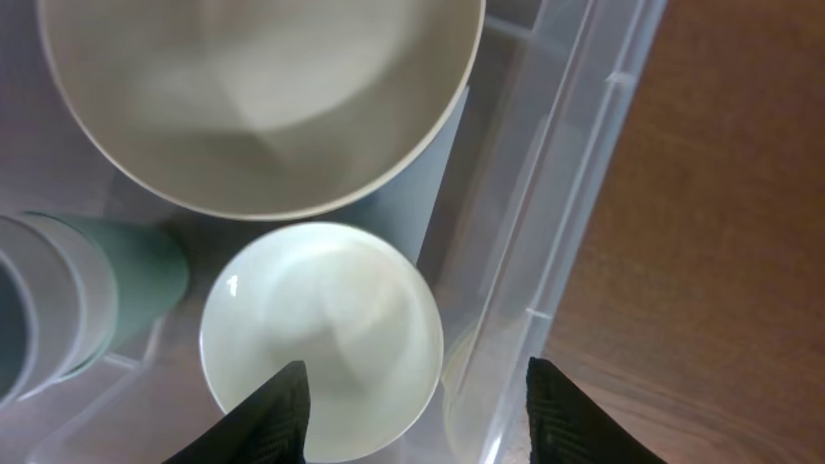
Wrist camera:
Is the white bowl at (322,300) right of the gripper or left of it? left
